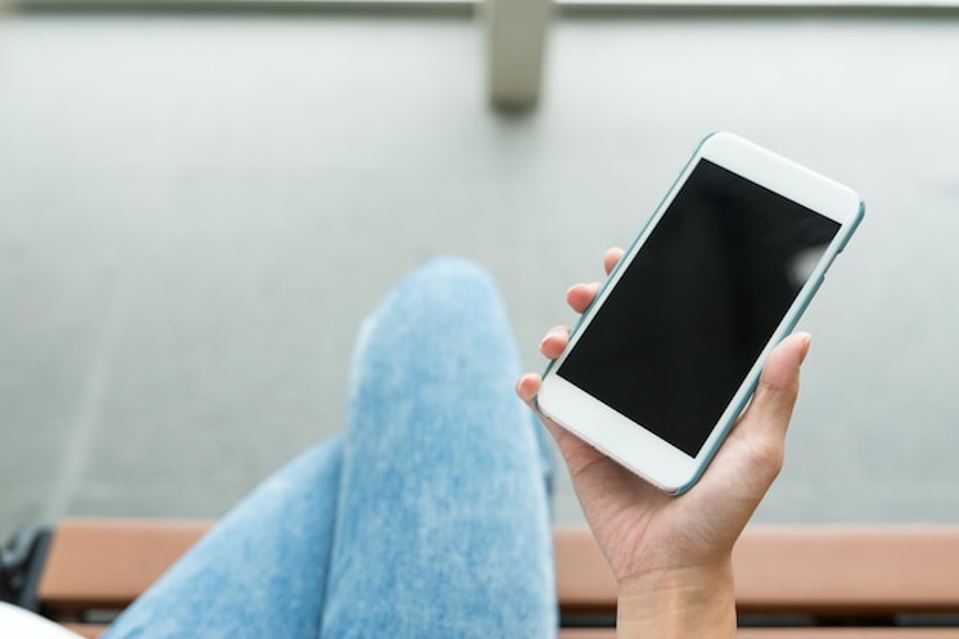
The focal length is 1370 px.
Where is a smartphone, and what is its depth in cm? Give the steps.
Pixel: (699, 308)
Opposite edges: (601, 449), (797, 164)
Size in the image = √((797 - 601)² + (449 - 164)²) = 346 px
Actual size ≈ 13.7 cm
Depth = focal length × actual size / size in the image = 1370 × 13.7 / 346 = 54.2 cm
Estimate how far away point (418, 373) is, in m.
0.601
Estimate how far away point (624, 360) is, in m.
0.549
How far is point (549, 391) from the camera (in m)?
0.551
